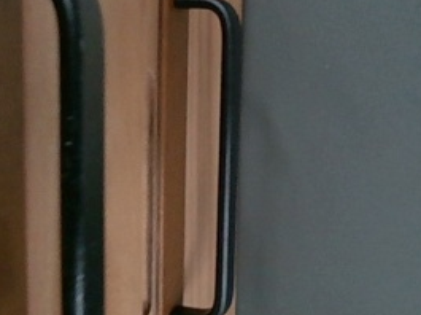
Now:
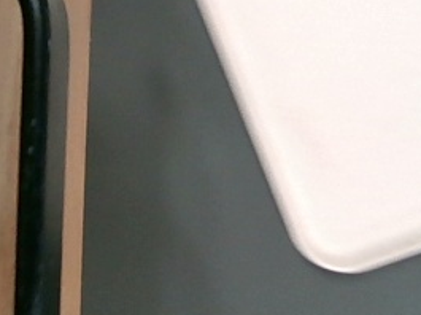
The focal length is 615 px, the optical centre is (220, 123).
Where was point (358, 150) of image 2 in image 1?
out of view
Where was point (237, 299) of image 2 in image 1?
out of view
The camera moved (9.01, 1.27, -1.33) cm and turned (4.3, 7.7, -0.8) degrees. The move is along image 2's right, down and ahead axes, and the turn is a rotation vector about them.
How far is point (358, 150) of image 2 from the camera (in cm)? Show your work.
In image 1: out of view, so can't triangulate
Depth ≈ 39.8 cm
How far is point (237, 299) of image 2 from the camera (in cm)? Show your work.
In image 1: out of view, so can't triangulate
Depth ≈ 41.6 cm
